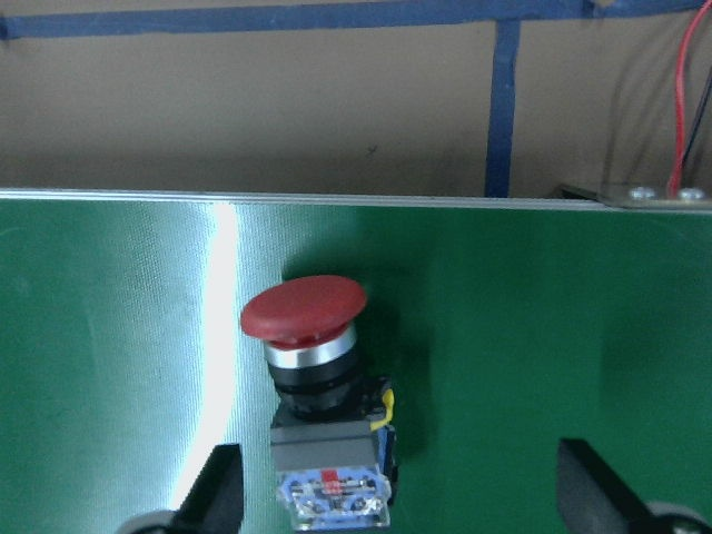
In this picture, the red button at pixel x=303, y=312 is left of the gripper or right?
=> Left for the red button at pixel x=303, y=312.
